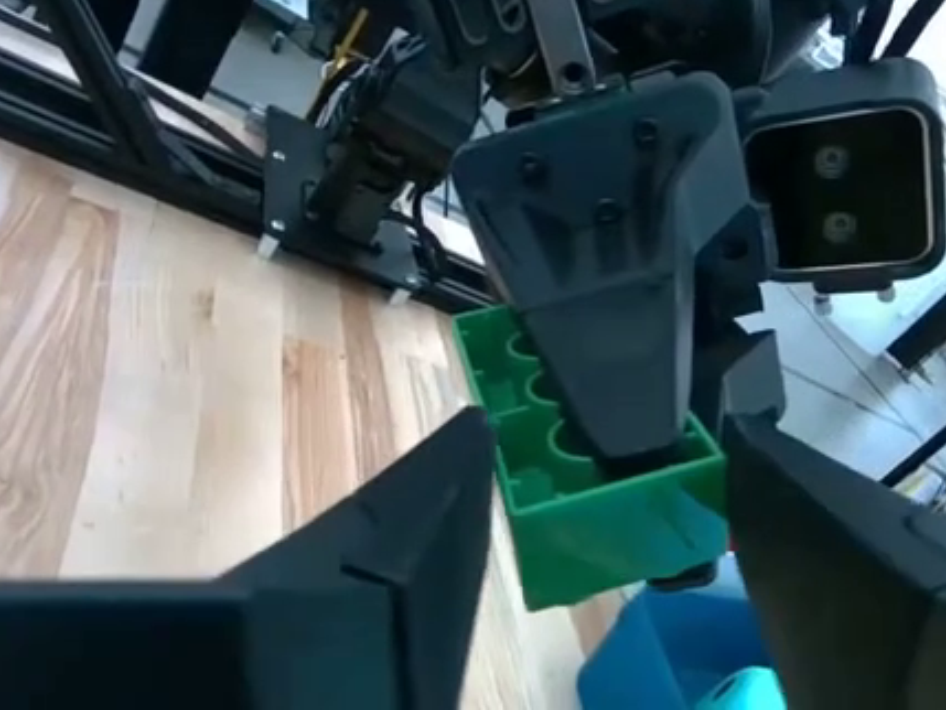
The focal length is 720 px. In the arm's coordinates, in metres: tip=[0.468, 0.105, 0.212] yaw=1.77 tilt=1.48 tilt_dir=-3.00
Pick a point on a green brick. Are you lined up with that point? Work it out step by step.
Green brick: at (607, 534)
Going straight down, the gripper lands at: (610, 437)
Offset right in the image: about 0.002 m
Offset up in the image: about -0.014 m
Image right, in the arm's axes = (cos(yaw), sin(yaw)) = (cos(1.77), sin(1.77)) = (-0.198, 0.980)
Image up, in the arm's axes = (-sin(yaw), cos(yaw)) = (-0.980, -0.198)
Move = offset right * image right + offset up * image up = 0.002 * (-0.198, 0.980) + (-0.014) * (-0.980, -0.198) = (0.013, 0.005) m
New position = tip + move = (0.468, 0.105) + (0.013, 0.005) = (0.481, 0.110) m
Distance to move = sqrt(0.013^2 + 0.005^2) = 0.014 m
Lined up (within 0.02 m)? 0.014 < 0.02, so yes
